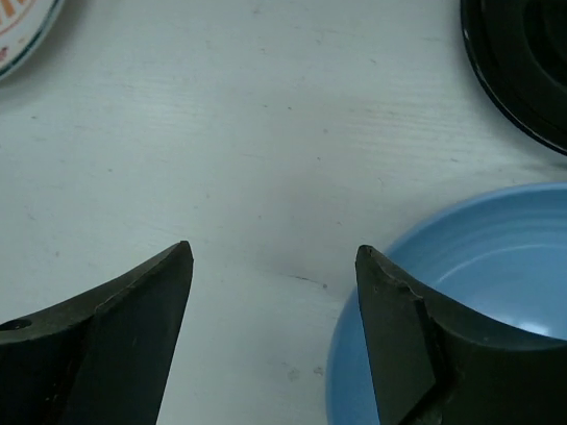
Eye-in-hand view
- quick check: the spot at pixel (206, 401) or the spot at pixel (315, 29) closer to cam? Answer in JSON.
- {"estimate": "spot at pixel (315, 29)"}
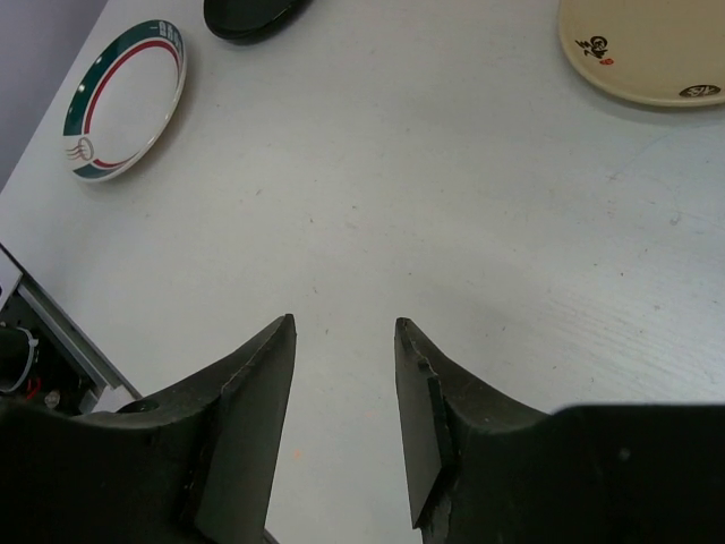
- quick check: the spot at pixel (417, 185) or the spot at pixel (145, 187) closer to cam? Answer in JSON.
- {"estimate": "spot at pixel (417, 185)"}
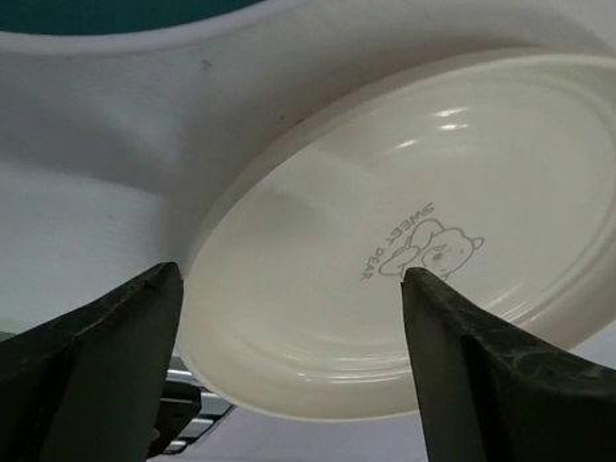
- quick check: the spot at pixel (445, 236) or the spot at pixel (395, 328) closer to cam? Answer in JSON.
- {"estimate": "spot at pixel (445, 236)"}
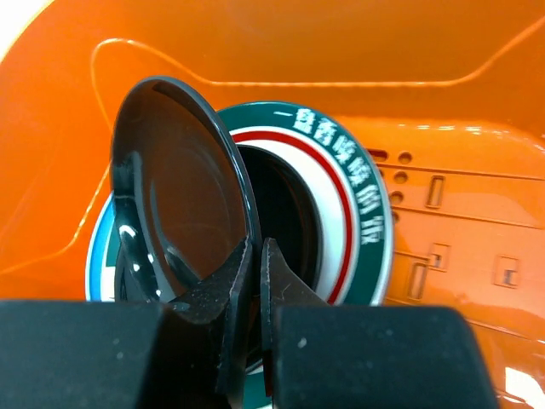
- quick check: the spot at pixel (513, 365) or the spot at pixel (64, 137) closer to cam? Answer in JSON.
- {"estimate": "spot at pixel (513, 365)"}
